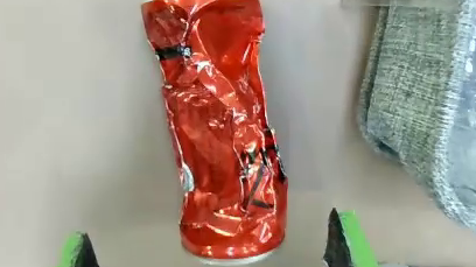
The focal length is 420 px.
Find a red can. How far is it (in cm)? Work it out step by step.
Location: (216, 124)
Opposite edges: (170, 129), (266, 112)
Apparent size = √((266 − 170)² + (129 − 112)²) = 97 px
True size ≈ 4.3 cm
Distance = focal length × true size ÷ apparent size = 420 × 4.3 ÷ 97 = 18.6 cm
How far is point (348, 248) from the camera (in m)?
0.116
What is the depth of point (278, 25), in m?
0.210
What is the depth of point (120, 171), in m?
0.225
